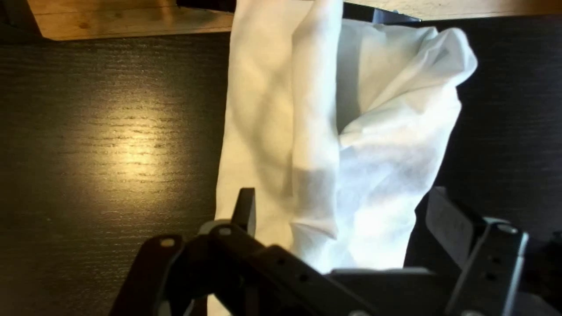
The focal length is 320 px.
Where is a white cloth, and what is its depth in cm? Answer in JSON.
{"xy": [344, 104], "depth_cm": 21.8}
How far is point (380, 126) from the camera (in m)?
0.189
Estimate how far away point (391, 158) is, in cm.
20.5
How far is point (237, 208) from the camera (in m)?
0.134
